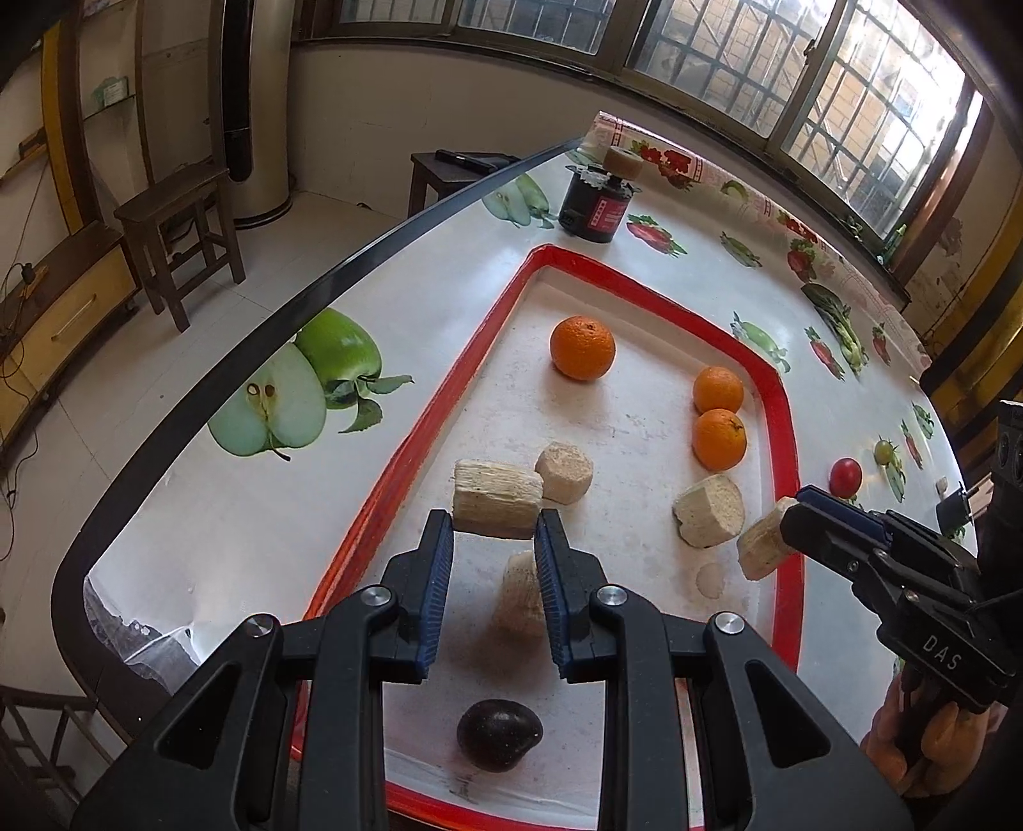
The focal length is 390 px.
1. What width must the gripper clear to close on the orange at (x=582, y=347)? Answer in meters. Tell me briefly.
Around 0.036m, I'd say.
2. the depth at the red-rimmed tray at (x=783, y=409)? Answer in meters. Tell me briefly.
Approximately 0.223m.
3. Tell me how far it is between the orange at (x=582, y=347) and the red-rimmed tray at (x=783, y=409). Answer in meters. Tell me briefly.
~0.165m
